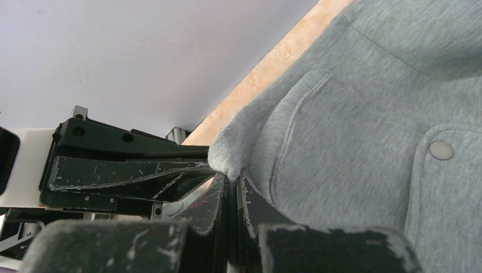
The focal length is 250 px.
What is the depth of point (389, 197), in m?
0.190
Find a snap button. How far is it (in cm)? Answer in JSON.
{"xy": [440, 150], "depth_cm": 19.0}
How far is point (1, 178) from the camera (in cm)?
15.8
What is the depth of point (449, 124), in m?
0.198
